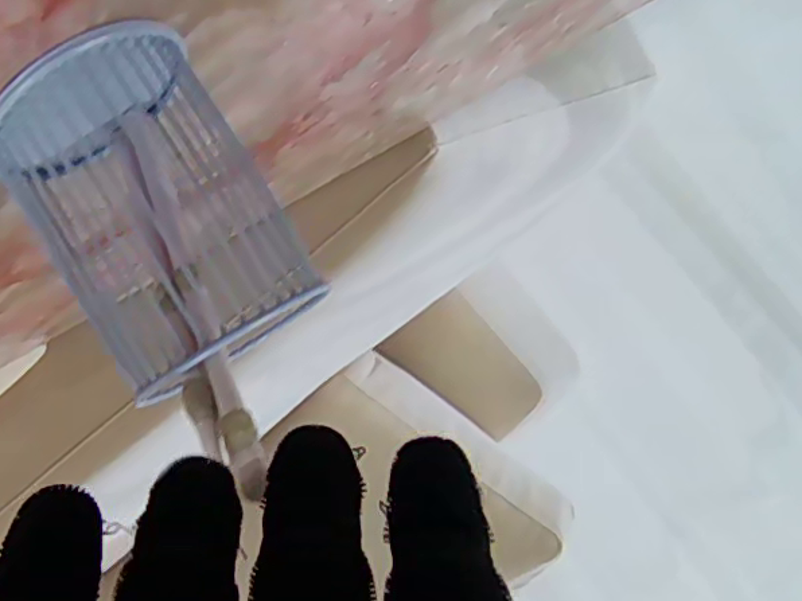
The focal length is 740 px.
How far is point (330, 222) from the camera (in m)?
0.611
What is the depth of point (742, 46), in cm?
77.9
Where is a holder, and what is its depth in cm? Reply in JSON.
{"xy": [150, 209], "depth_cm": 25.7}
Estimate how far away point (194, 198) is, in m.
0.259
